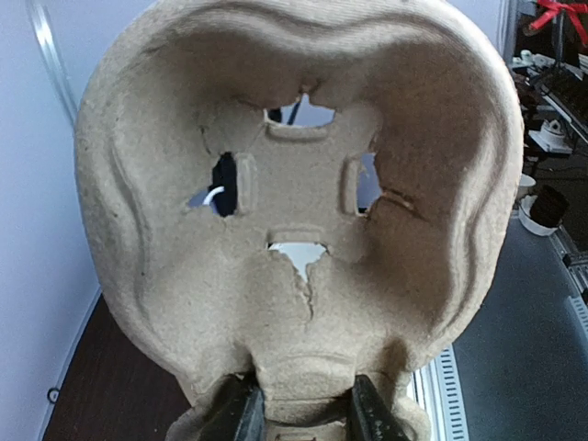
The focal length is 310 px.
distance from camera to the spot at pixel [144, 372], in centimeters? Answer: 52.8 cm.
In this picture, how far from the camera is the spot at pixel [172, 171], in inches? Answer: It's about 2.9 in away.
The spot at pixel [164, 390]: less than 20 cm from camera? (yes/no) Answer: No.
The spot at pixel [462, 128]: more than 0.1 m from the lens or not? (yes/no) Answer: No.
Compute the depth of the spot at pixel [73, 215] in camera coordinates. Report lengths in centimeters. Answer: 65.4 cm from the camera.
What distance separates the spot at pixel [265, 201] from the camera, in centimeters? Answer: It's roughly 10.2 cm from the lens.
